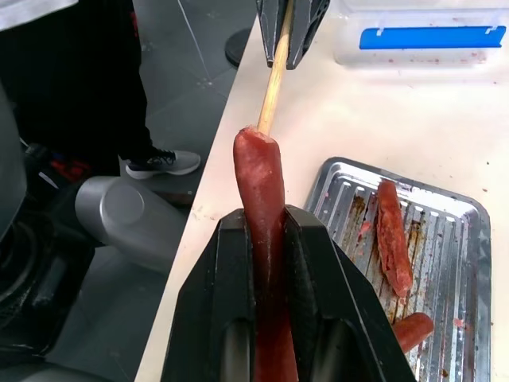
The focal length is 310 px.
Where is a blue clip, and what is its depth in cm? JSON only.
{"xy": [421, 36], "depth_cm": 33.1}
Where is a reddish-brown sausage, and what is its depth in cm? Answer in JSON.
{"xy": [258, 187], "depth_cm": 8.4}
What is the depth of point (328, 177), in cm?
27.7
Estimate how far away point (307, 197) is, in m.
0.278
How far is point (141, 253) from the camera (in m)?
0.431
